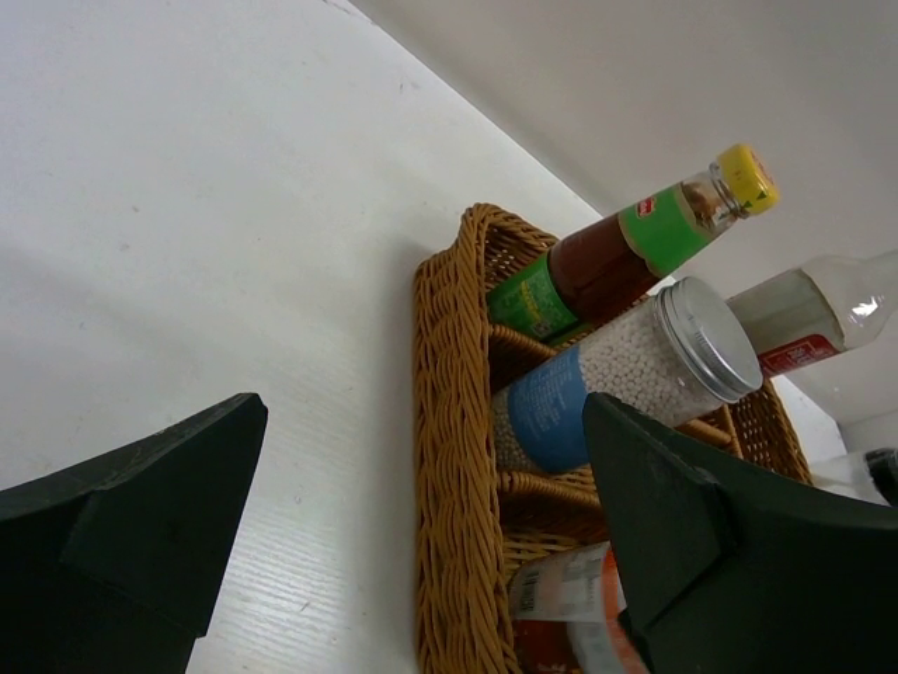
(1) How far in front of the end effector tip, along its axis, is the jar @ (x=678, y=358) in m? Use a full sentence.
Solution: Only counting the approach direction, the jar @ (x=678, y=358) is forward of the fingertip plane by 0.058 metres.
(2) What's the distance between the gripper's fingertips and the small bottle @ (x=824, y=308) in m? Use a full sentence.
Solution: The distance from the fingertips to the small bottle @ (x=824, y=308) is 0.315 metres.
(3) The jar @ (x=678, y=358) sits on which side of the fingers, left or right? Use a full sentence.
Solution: For alignment with the jar @ (x=678, y=358), the direction of travel is right.
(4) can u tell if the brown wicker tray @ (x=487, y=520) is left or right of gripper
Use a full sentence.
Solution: To grasp the brown wicker tray, the jaws have to slide right.
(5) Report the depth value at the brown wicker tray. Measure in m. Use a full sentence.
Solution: Measured from the camera, the brown wicker tray is 0.235 metres away.
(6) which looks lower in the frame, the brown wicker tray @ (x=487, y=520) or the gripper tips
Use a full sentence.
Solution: In the frame, the brown wicker tray @ (x=487, y=520) appears lower than the gripper tips.
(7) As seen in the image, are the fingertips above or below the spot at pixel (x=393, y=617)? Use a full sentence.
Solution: The fingertips appear above the spot at pixel (x=393, y=617) in the image.
